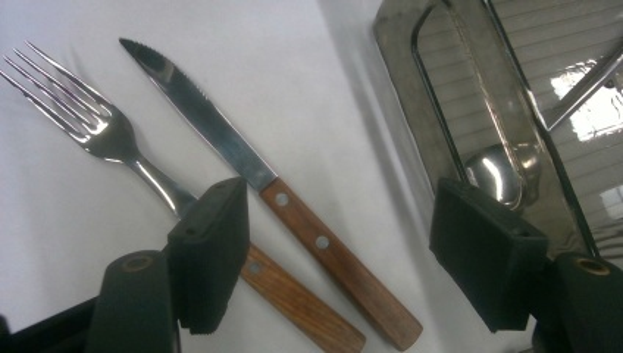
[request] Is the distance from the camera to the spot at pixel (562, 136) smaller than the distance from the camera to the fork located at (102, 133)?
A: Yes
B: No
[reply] B
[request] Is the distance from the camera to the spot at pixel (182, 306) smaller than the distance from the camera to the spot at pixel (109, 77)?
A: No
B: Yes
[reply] B
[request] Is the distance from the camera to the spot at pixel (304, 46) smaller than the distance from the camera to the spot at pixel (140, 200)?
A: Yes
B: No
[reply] B
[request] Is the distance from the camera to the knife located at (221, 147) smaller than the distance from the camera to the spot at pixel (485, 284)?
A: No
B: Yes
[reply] A
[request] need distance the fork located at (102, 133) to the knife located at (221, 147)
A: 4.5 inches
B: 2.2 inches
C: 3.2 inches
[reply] B
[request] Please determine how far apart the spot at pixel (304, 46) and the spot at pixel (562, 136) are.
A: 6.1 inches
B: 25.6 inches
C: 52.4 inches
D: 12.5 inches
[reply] A
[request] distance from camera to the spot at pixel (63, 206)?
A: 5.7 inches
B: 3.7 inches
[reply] A
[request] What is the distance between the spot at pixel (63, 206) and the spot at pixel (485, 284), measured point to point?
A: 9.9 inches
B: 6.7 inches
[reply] B
